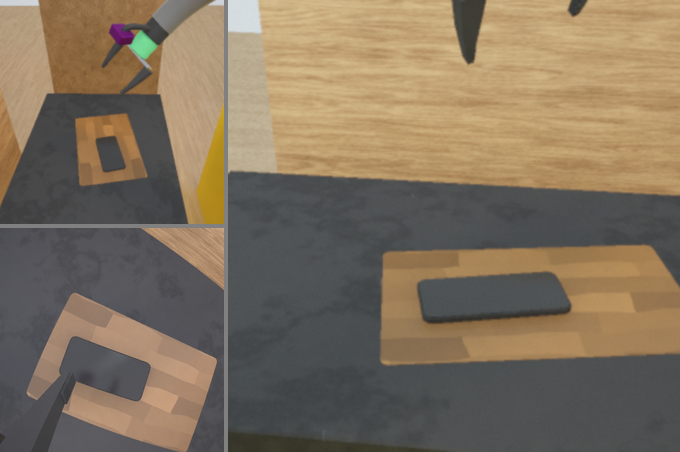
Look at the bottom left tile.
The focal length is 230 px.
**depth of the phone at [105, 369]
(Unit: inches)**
15.6 in

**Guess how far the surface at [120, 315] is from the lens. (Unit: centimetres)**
42.3 cm

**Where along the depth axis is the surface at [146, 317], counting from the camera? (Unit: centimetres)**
42.9 cm

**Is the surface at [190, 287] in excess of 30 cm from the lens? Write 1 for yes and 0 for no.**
1

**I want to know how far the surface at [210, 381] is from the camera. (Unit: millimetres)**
422 mm

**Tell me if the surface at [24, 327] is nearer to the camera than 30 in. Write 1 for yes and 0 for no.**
1

